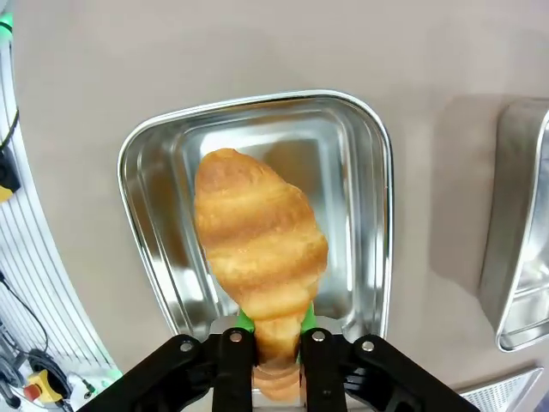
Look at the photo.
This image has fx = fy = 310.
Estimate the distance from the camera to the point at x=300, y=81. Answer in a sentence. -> The point at x=300, y=81 has a depth from the camera of 16.9 cm.
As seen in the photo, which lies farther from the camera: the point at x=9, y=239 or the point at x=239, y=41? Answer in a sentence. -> As for the point at x=9, y=239 and the point at x=239, y=41, the farther away is the point at x=9, y=239.
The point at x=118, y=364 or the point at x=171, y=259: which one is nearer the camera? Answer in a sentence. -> Between the point at x=118, y=364 and the point at x=171, y=259, the lens is nearest to the point at x=171, y=259.
